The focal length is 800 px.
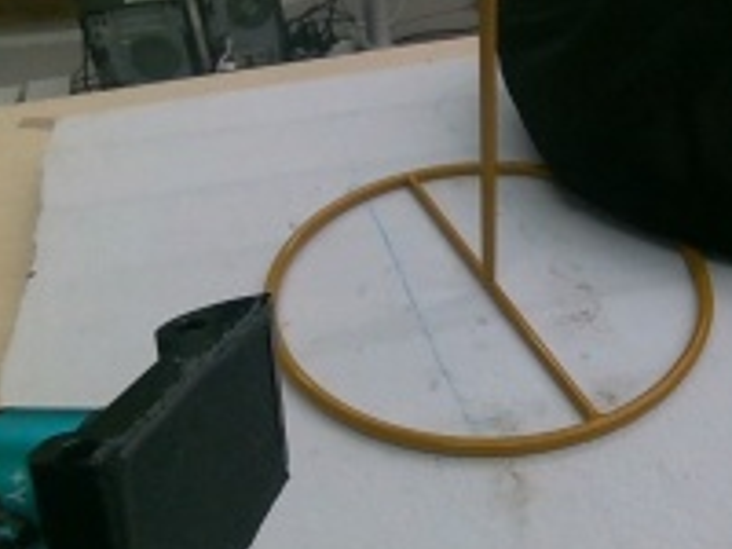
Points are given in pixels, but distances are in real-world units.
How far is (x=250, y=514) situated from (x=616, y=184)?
24.2 cm

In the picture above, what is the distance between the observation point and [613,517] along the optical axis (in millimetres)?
209

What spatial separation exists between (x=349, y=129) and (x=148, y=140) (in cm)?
9.6

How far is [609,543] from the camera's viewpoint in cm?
20.3

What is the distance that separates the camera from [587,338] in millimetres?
264

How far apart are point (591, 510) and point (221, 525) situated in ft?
0.502

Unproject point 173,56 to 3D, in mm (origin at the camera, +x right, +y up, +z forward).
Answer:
(-325, 379, 1484)

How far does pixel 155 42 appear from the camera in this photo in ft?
4.807

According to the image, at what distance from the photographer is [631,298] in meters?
0.278

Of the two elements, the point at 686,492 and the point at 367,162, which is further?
the point at 367,162

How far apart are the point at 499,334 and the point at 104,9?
133.1 cm

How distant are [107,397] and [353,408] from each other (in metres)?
0.081

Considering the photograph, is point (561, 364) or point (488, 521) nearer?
point (488, 521)

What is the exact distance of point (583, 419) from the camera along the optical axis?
237 millimetres

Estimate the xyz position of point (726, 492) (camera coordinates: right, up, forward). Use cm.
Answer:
(10.2, -6.2, 20.9)

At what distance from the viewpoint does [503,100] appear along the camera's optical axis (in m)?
0.406

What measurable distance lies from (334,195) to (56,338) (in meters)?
0.122

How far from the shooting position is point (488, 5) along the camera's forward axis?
0.227 m

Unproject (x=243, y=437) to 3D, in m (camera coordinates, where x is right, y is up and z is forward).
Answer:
(-0.013, -0.018, 0.090)

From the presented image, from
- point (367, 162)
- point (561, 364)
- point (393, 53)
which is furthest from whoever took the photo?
point (393, 53)

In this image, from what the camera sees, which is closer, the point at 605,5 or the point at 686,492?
the point at 686,492

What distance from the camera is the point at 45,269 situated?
1.090 ft

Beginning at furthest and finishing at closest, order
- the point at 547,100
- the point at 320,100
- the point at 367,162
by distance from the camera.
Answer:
the point at 320,100, the point at 367,162, the point at 547,100
